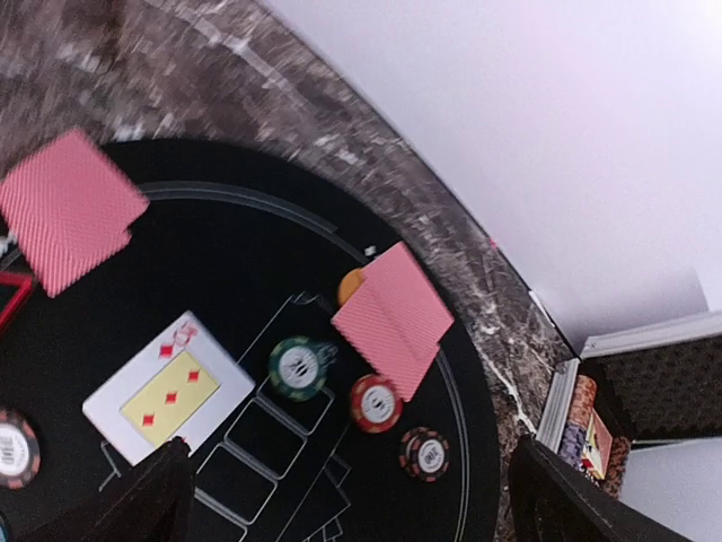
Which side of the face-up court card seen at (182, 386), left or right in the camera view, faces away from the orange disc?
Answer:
Left
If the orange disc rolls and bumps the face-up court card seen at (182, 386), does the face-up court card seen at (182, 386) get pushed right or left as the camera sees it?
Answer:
Left
